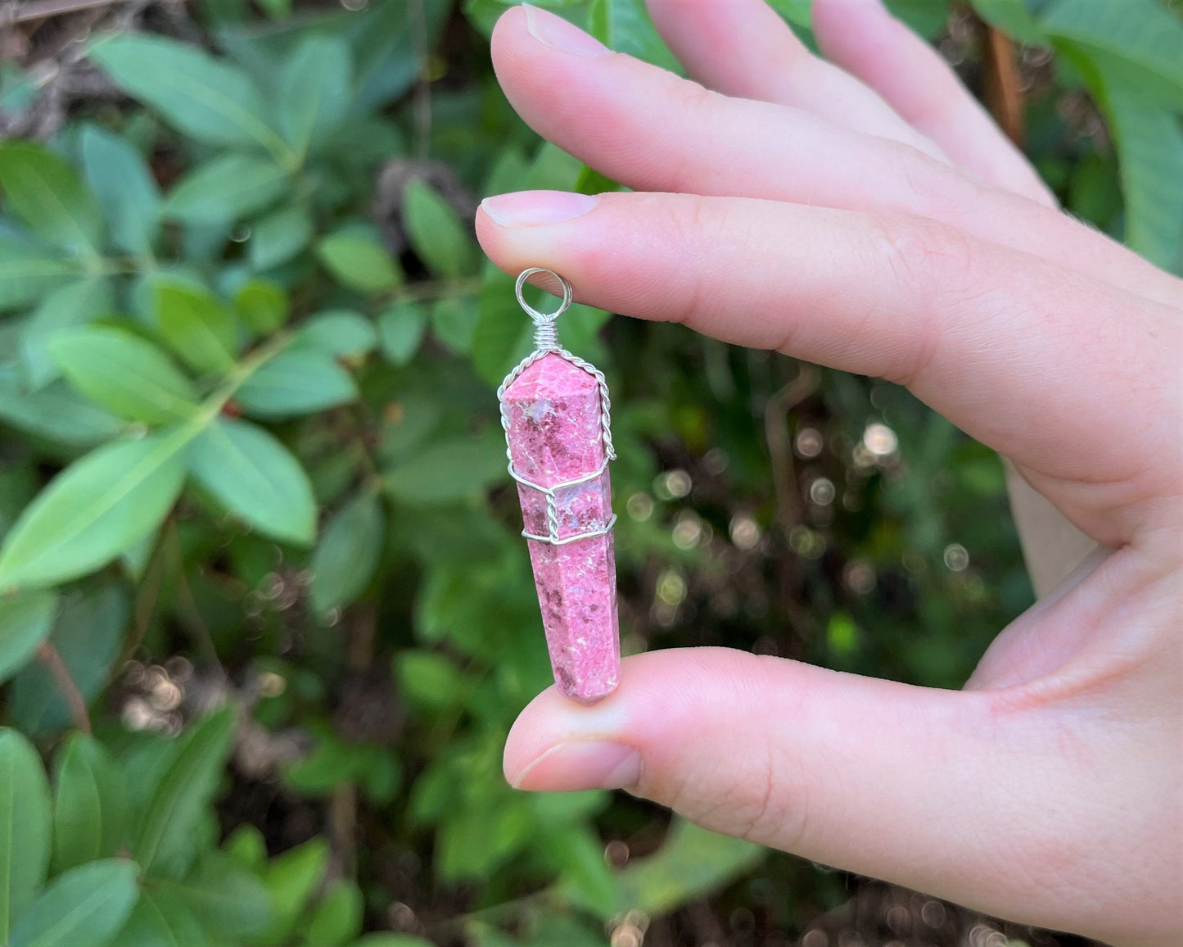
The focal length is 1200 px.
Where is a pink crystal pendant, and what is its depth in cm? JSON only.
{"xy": [564, 500], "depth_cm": 15.2}
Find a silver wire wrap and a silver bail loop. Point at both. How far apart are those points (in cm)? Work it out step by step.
Silver wire wrap: pixel (606, 409), depth ≈ 15.6 cm
Silver bail loop: pixel (544, 319), depth ≈ 15.3 cm
Difference in the image plane ≈ 1.4 cm
Depth difference = 15.6 − 15.3 = 0.3 cm
Straight-line distance = √(difference in the image plane² + depth difference²) = √(1.4² + 0.3²) = 1.4 cm
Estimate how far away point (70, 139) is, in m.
0.196
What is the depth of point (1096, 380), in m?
0.142
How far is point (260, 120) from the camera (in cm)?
18.8
